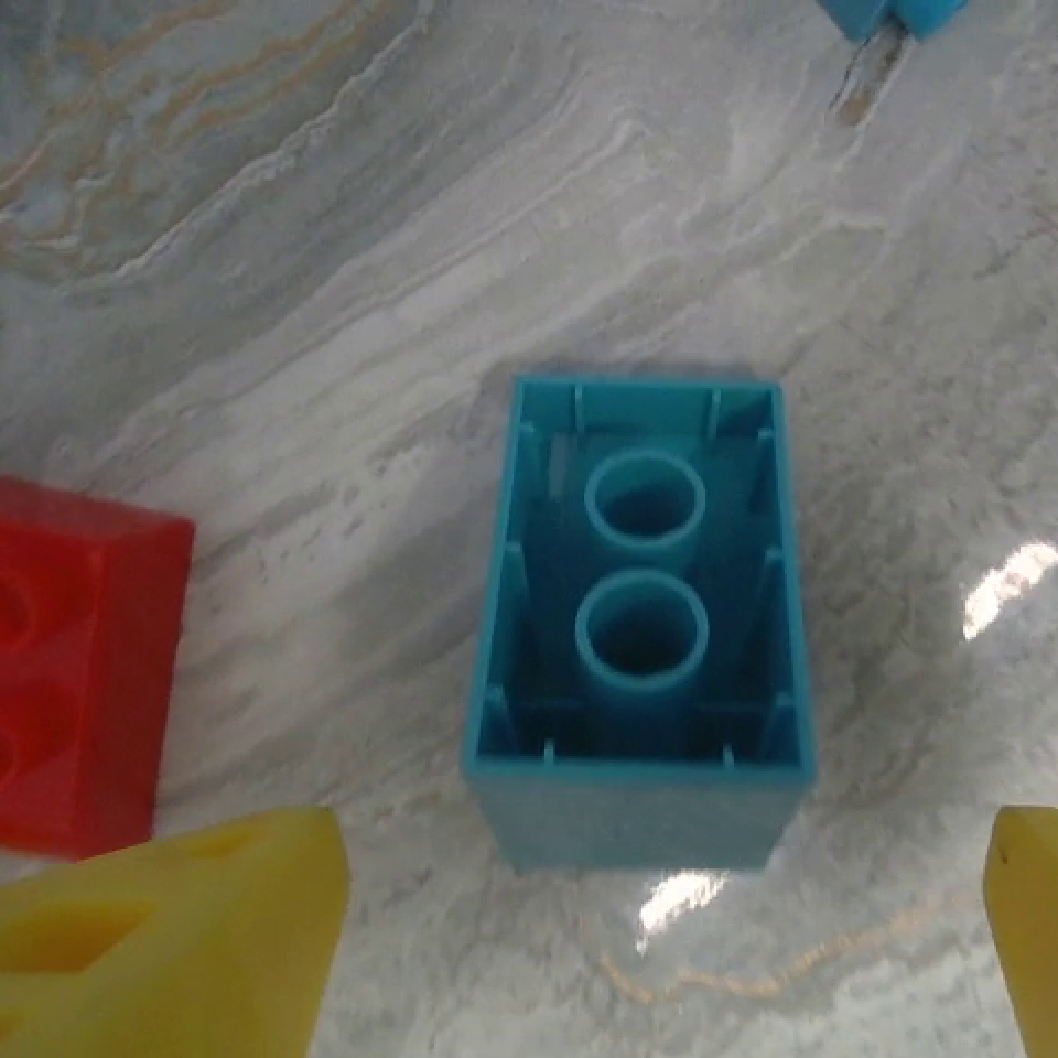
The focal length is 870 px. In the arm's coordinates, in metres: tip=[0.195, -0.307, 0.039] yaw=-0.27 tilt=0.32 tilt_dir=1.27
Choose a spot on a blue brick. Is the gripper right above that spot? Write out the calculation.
Blue brick: pixel (638, 732)
Going straight down, the gripper lands at: (664, 854)
Offset right in the picture ≈ -0.003 m
Offset up in the picture ≈ 0.014 m
Picture right, in the arm's axes = (cos(yaw), sin(yaw)) = (cos(-0.27), sin(-0.27)) = (0.964, -0.267)
Picture up, in the arm's axes = (-sin(yaw), cos(yaw)) = (0.267, 0.964)
Move = offset right × picture right + offset up × picture up = -0.003 × (0.964, -0.267) + 0.014 × (0.267, 0.964) = (0.001, 0.014) m
New position = tip + move = (0.195, -0.307) + (0.001, 0.014) = (0.196, -0.293) m
Length of the move = √(0.001² + 0.014²) = 0.014 m
Lined up (within 0.02 m)? 0.014 < 0.02, so yes
